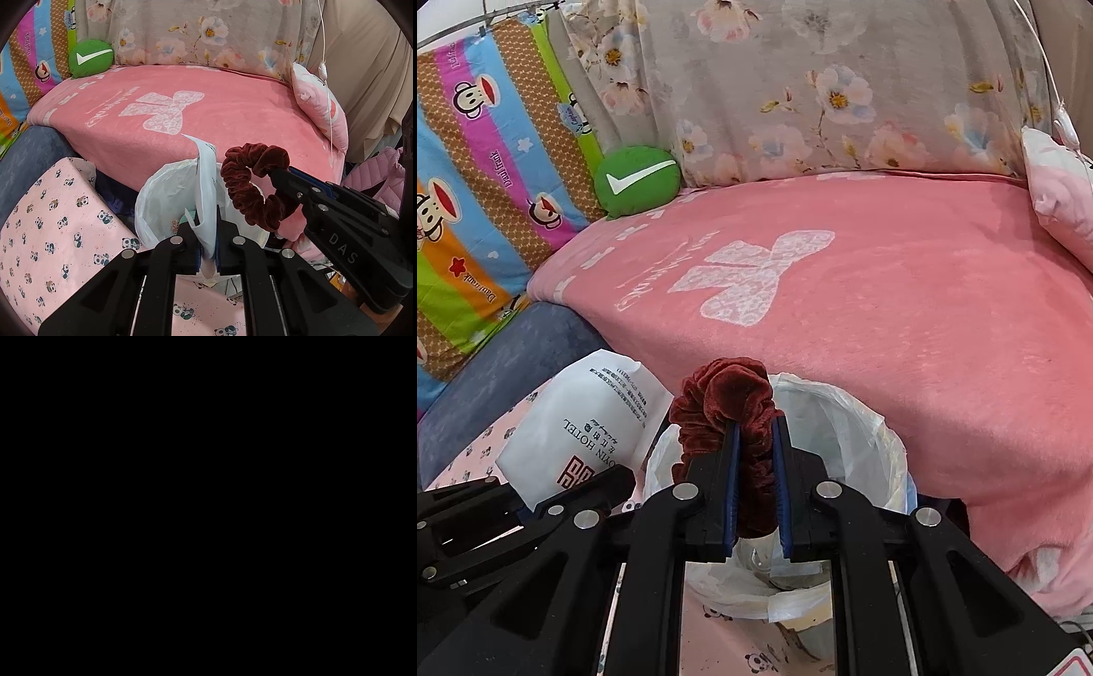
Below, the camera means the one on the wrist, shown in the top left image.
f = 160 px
Depth of pixel 196,46 from the viewer in inches? Tell me briefly. Its depth is about 27.5 inches.
Is it the case that pixel 128,58 lies farther from the camera than pixel 112,101? Yes or no? yes
Work out how far pixel 239,50 is from the camera's viewpoint. Give it in inches. Tell me briefly. 26.2 inches, roughly.
So how far is pixel 168,64 from pixel 196,46 in inches? Tell me briefly. Straight line: 8.9 inches.
the depth at pixel 249,200 in inches? Tell me briefly. Maybe 5.4 inches.
what depth is pixel 127,123 at
Give it in inches. Tell me briefly. Roughly 15.2 inches from the viewpoint.
